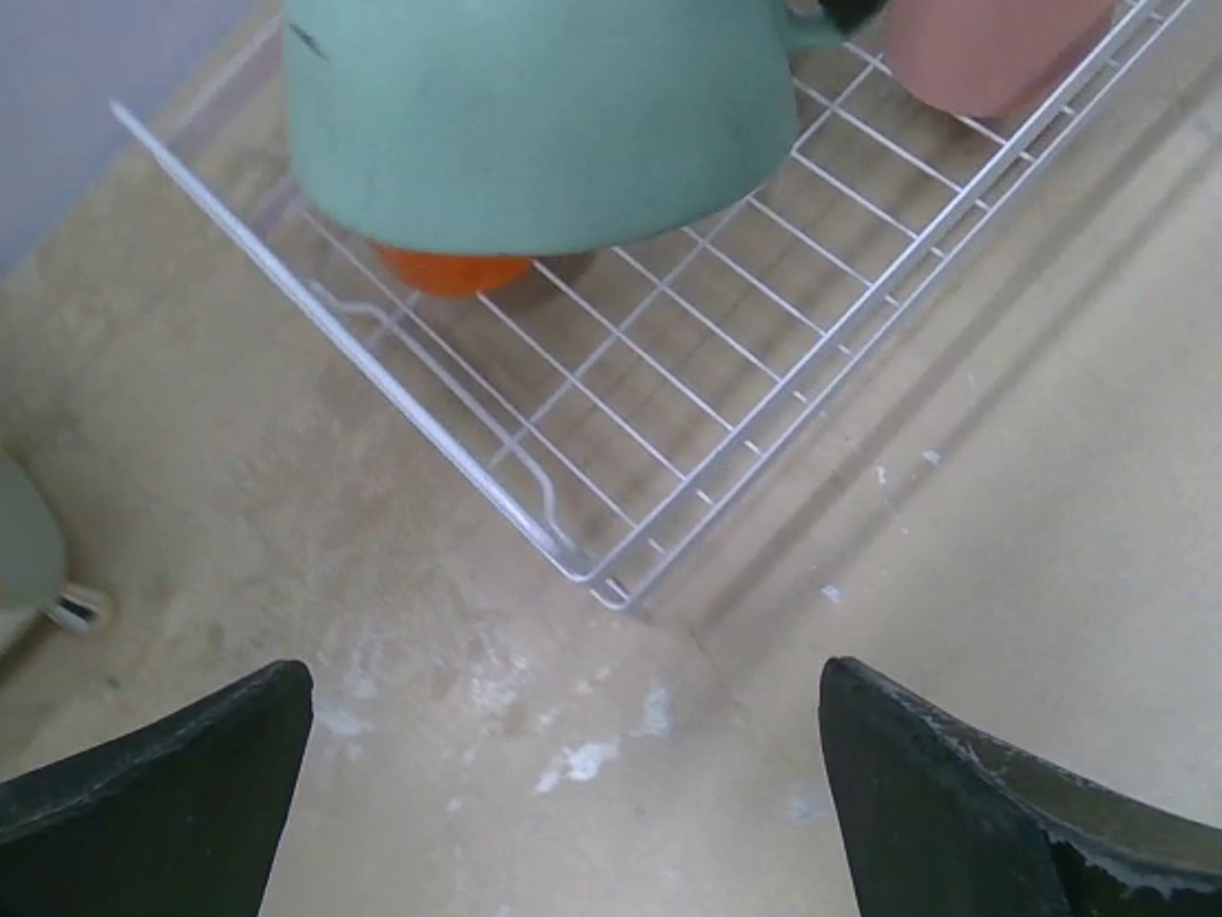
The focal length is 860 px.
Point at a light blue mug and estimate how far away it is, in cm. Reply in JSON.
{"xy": [458, 127], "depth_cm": 12.9}
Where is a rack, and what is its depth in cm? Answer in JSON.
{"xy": [611, 396], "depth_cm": 39.8}
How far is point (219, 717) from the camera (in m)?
0.115
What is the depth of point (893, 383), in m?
0.371
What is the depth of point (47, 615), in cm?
43.6
